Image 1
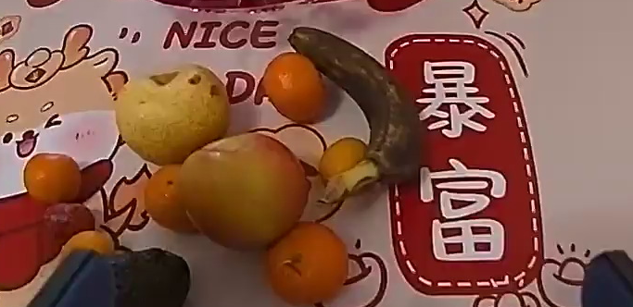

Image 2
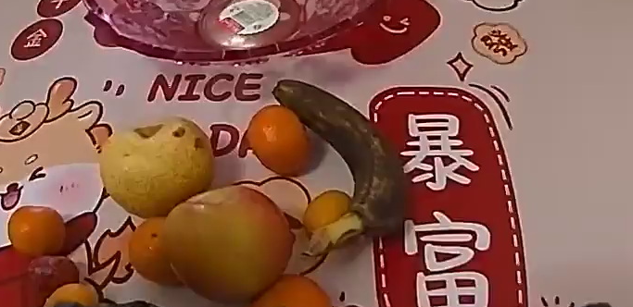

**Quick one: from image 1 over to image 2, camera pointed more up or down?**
up

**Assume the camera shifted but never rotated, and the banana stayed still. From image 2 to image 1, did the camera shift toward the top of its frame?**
no

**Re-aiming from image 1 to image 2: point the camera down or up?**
up

